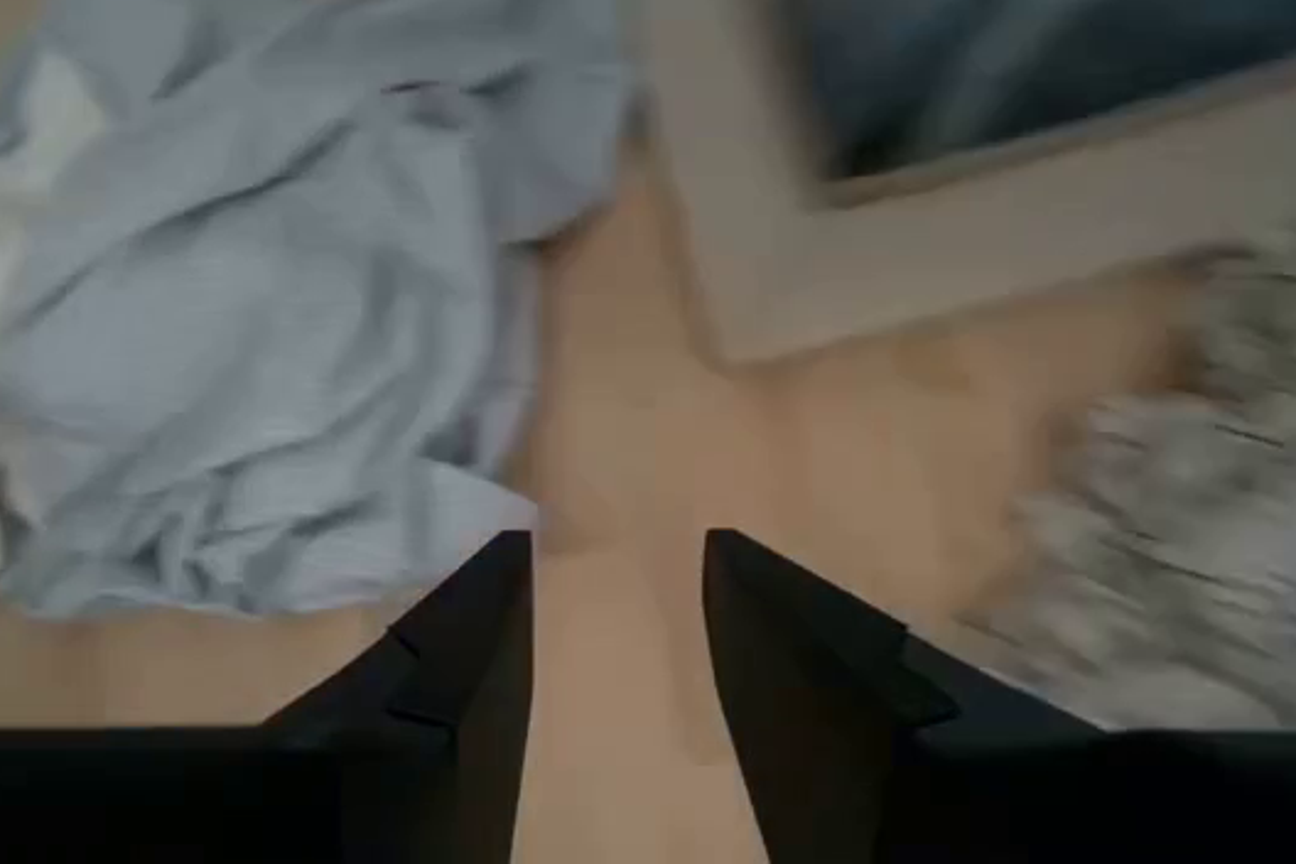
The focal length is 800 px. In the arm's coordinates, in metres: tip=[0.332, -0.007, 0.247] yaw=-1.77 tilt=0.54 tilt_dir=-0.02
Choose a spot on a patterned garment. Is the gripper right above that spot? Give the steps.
Patterned garment: pixel (1201, 509)
Going straight down, the gripper lands at: (621, 565)
Offset right in the picture ≈ 0.221 m
Offset up in the picture ≈ 0.022 m
Picture right, in the arm's axes = (cos(yaw), sin(yaw)) = (cos(-1.77), sin(-1.77)) = (-0.198, -0.980)
Picture up, in the arm's axes = (-sin(yaw), cos(yaw)) = (0.980, -0.198)
Move = offset right · picture right + offset up · picture up = 0.221 · (-0.198, -0.980) + 0.022 · (0.980, -0.198) = (-0.022, -0.221) m
New position = tip + move = (0.332, -0.007) + (-0.022, -0.221) = (0.310, -0.228) m
Length of the move = √((-0.022)² + (-0.221)²) = 0.222 m
Lined up (within 0.02 m)? 0.222 ≥ 0.02, so no
